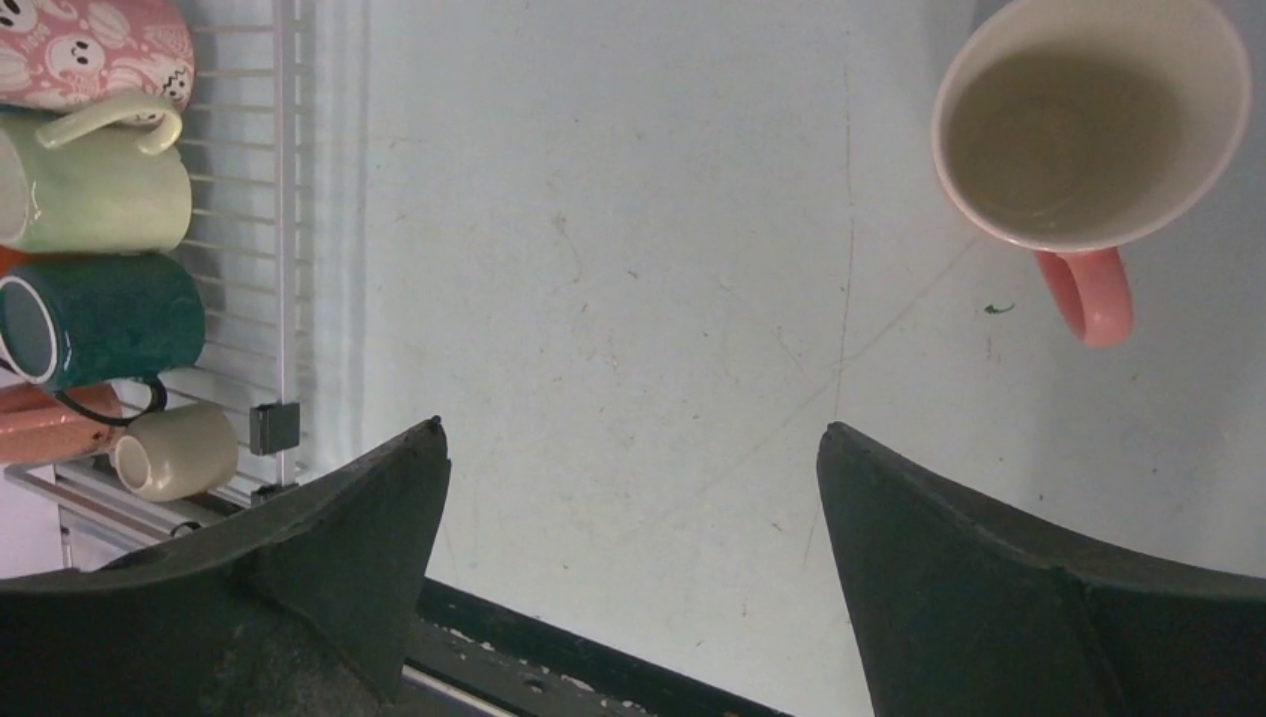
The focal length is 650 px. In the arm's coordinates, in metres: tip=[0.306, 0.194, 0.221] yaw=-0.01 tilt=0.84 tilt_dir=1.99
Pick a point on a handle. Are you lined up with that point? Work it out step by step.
Handle: pixel (1087, 283)
Spot straight below the gripper: (802, 336)
Error right in the image ≈ 0.109 m
Error up in the image ≈ 0.033 m
Image right, in the arm's axes = (cos(yaw), sin(yaw)) = (cos(-0.01), sin(-0.01)) = (1.000, -0.010)
Image up, in the arm's axes = (-sin(yaw), cos(yaw)) = (0.010, 1.000)
Move = error right × image right + error up × image up = 0.109 × (1.000, -0.010) + 0.033 × (0.010, 1.000) = (0.109, 0.032) m
New position = tip + move = (0.306, 0.194) + (0.109, 0.032) = (0.415, 0.226) m
Length of the move = √(0.109² + 0.032²) = 0.114 m
Lined up (within 0.02 m)? 0.114 ≥ 0.02, so no
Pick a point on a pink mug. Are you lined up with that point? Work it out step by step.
Pink mug: pixel (90, 51)
Spot straight below the gripper: (802, 336)
Error right in the image ≈ -0.396 m
Error up in the image ≈ 0.161 m
Image right, in the arm's axes = (cos(yaw), sin(yaw)) = (cos(-0.01), sin(-0.01)) = (1.000, -0.010)
Image up, in the arm's axes = (-sin(yaw), cos(yaw)) = (0.010, 1.000)
Move = error right × image right + error up × image up = -0.396 × (1.000, -0.010) + 0.161 × (0.010, 1.000) = (-0.394, 0.165) m
New position = tip + move = (0.306, 0.194) + (-0.394, 0.165) = (-0.088, 0.359) m
Length of the move = √((-0.394)² + 0.165²) = 0.427 m
Lined up (within 0.02 m)? 0.427 ≥ 0.02, so no
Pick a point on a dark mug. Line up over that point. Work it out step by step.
Dark mug: pixel (103, 317)
Spot straight below the gripper: (802, 336)
Error right in the image ≈ -0.420 m
Error up in the image ≈ 0.004 m
Image right, in the arm's axes = (cos(yaw), sin(yaw)) = (cos(-0.01), sin(-0.01)) = (1.000, -0.010)
Image up, in the arm's axes = (-sin(yaw), cos(yaw)) = (0.010, 1.000)
Move = error right × image right + error up × image up = -0.420 × (1.000, -0.010) + 0.004 × (0.010, 1.000) = (-0.420, 0.008) m
New position = tip + move = (0.306, 0.194) + (-0.420, 0.008) = (-0.114, 0.202) m
Length of the move = √((-0.420)² + 0.008²) = 0.420 m
Lined up already (within 0.02 m)? 0.420 ≥ 0.02, so no
